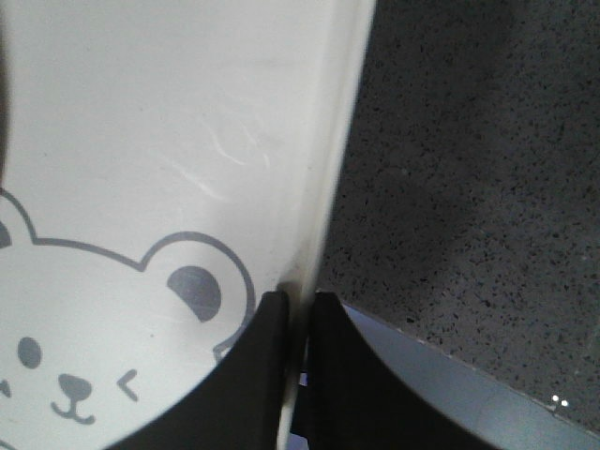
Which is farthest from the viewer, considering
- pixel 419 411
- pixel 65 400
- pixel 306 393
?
pixel 306 393

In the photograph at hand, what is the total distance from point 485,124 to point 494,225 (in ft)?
0.178

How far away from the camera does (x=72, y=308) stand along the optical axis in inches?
5.65

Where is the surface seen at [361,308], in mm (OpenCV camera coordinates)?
(34, 55, 258)

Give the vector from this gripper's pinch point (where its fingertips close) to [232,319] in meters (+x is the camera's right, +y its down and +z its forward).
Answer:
(-0.020, 0.002, 0.015)

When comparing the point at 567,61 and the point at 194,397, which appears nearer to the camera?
the point at 194,397

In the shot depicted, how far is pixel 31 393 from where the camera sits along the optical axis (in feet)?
0.487

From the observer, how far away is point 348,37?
129mm

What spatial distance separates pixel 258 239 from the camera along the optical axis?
134 mm

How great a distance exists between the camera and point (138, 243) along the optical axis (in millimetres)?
141

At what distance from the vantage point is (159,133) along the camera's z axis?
0.137 m

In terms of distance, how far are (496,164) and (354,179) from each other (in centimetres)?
7.5

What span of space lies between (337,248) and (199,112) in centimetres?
14.7

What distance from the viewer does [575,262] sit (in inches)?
9.33

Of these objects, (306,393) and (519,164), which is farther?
(519,164)

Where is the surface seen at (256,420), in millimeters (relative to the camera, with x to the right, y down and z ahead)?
(-6, 29, 64)

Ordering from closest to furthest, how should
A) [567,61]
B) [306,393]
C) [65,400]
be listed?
[65,400] < [306,393] < [567,61]

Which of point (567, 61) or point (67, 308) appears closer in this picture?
point (67, 308)

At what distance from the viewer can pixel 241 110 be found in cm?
13.1

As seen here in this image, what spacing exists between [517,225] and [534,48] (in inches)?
3.69

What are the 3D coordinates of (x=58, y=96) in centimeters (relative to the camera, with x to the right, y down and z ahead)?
(-7.3, -3.4, 14.1)

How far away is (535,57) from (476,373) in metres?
0.168

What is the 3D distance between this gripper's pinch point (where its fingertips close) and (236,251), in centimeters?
2.9

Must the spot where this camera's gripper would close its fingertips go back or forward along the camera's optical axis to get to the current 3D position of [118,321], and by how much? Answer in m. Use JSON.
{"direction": "forward", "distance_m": 0.021}

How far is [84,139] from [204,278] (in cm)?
5.7

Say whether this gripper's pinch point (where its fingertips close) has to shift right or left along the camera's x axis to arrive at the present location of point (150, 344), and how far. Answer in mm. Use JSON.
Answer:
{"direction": "left", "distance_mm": 44}

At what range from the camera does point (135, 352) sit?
14.0 cm
